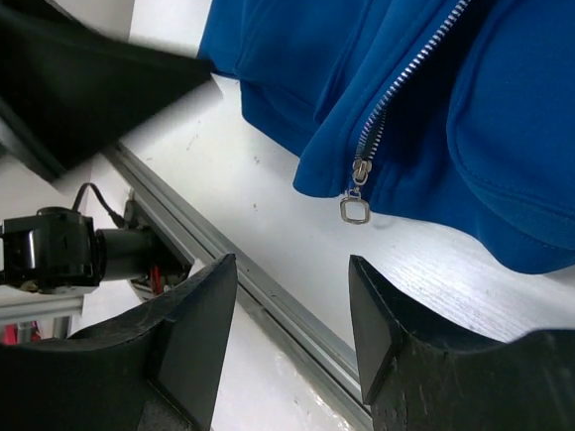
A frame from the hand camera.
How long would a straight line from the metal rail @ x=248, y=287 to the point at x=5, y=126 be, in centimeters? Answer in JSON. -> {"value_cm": 22.8}
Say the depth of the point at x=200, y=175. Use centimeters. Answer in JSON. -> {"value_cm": 42.2}
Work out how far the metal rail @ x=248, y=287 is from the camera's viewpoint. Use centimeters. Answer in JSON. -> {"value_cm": 35.3}
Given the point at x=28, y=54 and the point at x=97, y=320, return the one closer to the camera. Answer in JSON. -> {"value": "point at x=28, y=54"}
